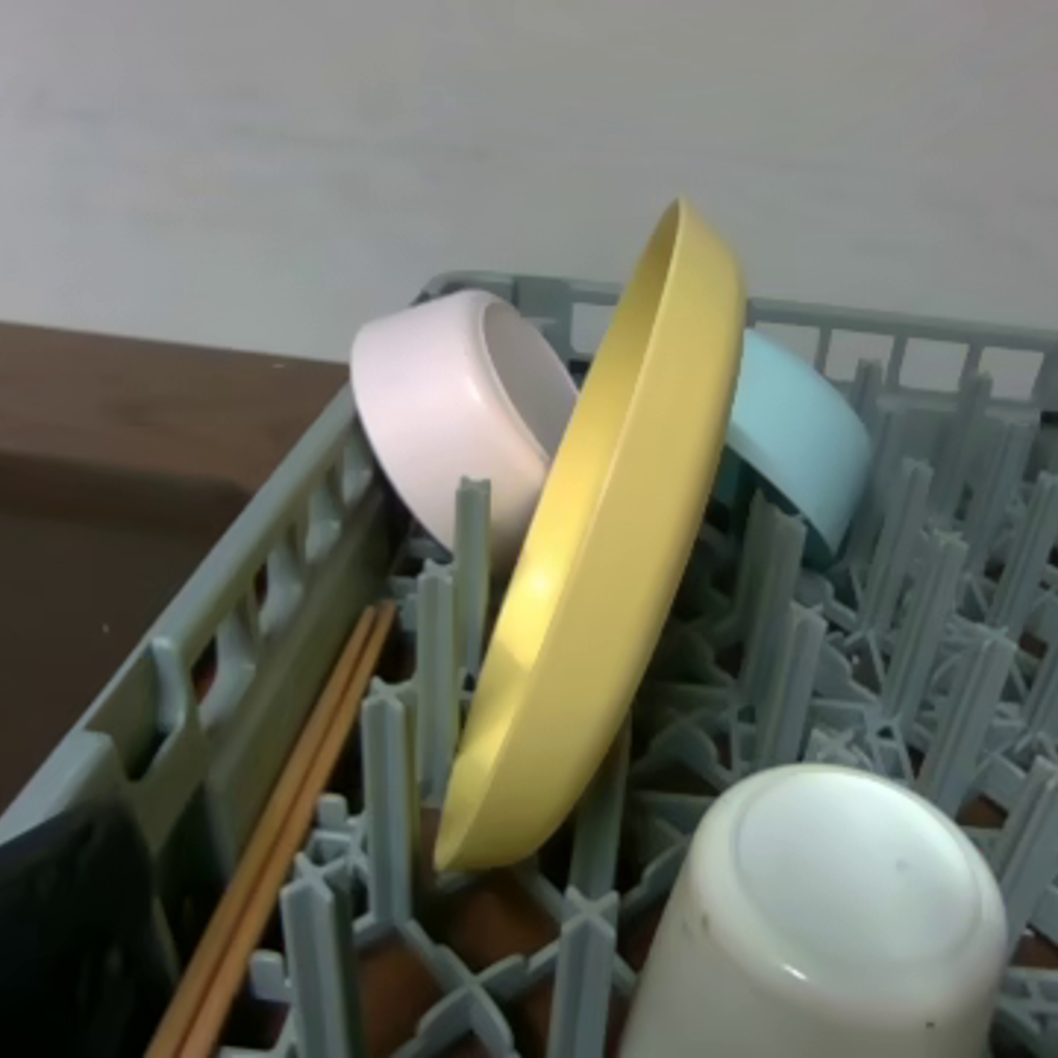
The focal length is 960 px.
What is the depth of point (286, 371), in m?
0.61
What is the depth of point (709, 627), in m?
0.39
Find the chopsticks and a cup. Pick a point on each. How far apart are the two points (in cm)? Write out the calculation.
Chopsticks: at (286, 827), depth: about 27.7 cm
Cup: at (815, 927), depth: about 16.3 cm
Offset across the image: about 13.0 cm
Depth offset = 27.7 - 16.3 = 11.4 cm
Straight-line distance = sqrt(offset across the image^2 + depth offset^2) = sqrt(13.0^2 + 11.4^2) = 17.3 cm
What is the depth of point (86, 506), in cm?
45.2
